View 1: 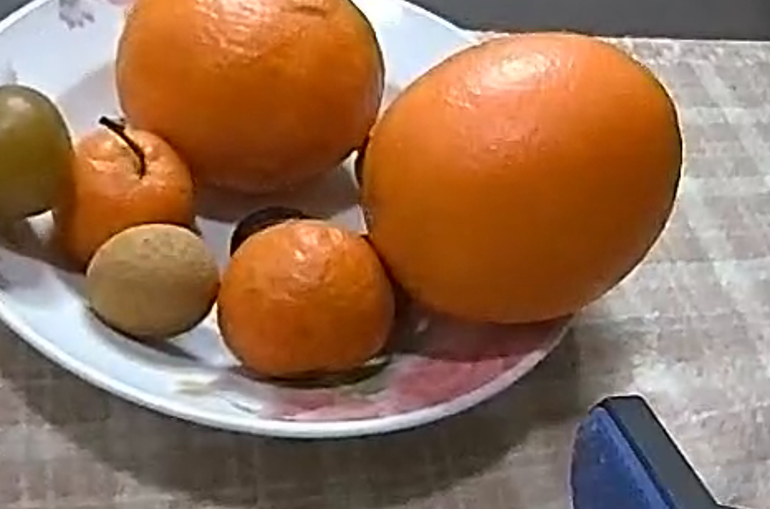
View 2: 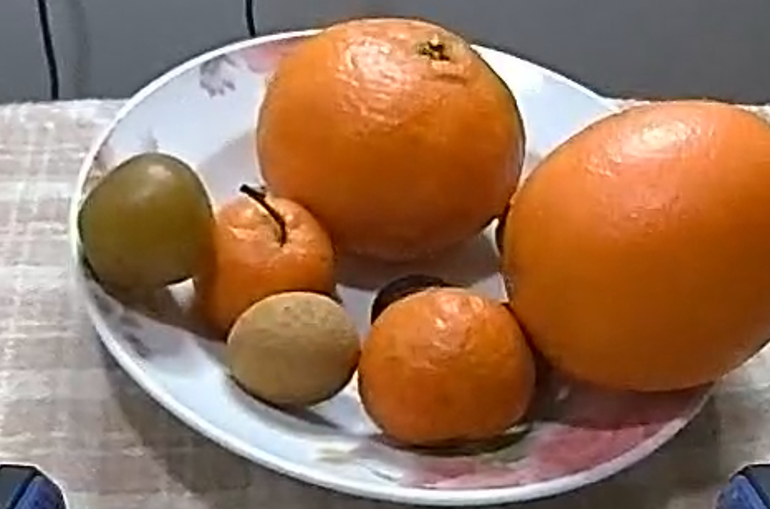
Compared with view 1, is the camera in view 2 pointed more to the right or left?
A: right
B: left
B
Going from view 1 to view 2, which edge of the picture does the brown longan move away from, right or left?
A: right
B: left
B
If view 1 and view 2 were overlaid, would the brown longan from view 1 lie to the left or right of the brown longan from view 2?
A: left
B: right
A
